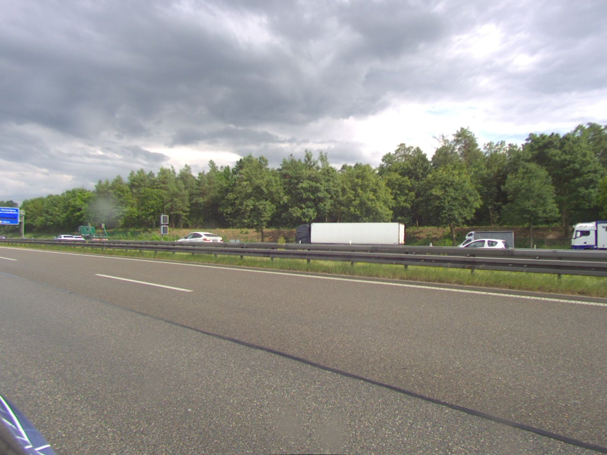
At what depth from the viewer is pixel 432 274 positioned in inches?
406

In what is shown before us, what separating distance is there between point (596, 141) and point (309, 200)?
165 ft

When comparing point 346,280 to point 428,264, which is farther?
point 346,280

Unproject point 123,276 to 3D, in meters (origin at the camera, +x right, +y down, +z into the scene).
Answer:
(-6.13, 1.62, 13.03)

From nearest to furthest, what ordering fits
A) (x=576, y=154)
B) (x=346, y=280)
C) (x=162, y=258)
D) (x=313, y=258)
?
(x=346, y=280)
(x=313, y=258)
(x=162, y=258)
(x=576, y=154)

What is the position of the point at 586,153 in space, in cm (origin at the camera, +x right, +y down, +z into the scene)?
(3841, -970, 5041)

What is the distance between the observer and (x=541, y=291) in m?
8.39

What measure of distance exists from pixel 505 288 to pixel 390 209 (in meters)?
56.1

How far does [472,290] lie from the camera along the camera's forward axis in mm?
9458

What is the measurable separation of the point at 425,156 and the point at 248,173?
31.3m

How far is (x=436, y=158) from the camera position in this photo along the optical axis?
72.7 metres

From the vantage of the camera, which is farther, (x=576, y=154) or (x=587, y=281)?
(x=576, y=154)

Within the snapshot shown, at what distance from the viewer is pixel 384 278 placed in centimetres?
1108

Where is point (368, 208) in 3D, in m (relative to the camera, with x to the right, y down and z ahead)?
(9.94, -2.82, 57.52)

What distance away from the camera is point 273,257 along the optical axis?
14996mm

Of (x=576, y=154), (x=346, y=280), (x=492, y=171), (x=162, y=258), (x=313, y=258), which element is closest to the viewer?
(x=346, y=280)

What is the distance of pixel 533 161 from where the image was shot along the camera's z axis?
5808 centimetres

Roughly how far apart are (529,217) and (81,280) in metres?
49.3

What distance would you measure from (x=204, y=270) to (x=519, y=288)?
10513mm

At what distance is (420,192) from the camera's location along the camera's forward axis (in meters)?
65.4

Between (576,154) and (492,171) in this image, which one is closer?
(576,154)

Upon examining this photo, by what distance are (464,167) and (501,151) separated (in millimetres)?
12691

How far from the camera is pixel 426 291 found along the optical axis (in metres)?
8.66
